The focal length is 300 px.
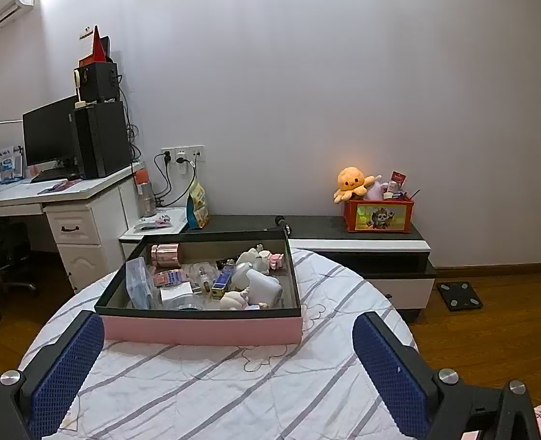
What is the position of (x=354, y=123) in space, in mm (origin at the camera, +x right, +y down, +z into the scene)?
(429, -480, 1400)

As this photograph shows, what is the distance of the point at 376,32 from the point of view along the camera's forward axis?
121.2 cm

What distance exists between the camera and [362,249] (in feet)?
4.02

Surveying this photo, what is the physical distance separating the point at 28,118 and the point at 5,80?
63.6cm

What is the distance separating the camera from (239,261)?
1.600 feet

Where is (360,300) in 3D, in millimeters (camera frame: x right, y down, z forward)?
(142, 122, 435)

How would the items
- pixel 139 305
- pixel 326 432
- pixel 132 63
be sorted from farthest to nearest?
1. pixel 132 63
2. pixel 139 305
3. pixel 326 432

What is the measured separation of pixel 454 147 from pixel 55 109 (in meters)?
2.24

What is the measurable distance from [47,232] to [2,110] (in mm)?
1072

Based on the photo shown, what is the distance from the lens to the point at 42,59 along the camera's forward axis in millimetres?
1327

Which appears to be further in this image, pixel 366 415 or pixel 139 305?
pixel 139 305

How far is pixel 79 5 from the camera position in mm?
1191

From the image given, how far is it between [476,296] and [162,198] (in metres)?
1.95

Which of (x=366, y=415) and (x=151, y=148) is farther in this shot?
(x=151, y=148)

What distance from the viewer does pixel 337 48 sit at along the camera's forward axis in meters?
1.27

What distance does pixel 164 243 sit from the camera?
1.731 feet

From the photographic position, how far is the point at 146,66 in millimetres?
1348

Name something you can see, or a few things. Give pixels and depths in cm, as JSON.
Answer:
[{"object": "white striped cloth", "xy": [213, 421], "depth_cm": 25.3}, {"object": "rose-gold cylinder", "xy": [165, 255], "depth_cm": 51.4}, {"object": "orange toy box", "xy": [377, 215], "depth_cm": 133.6}]
